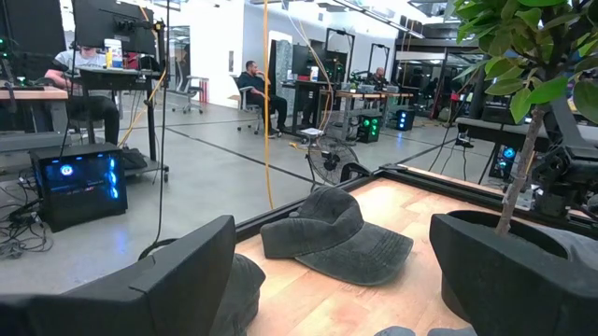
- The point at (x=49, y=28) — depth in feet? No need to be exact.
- 7 ft
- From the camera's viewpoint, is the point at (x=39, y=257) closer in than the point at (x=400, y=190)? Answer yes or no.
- No
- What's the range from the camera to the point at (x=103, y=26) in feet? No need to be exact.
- 7 ft
